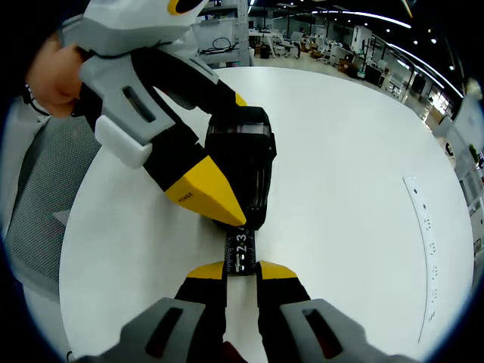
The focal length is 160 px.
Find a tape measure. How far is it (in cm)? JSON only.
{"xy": [240, 261], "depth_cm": 11.0}
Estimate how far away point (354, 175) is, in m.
0.170
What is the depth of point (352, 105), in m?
0.277
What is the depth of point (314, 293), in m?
0.105
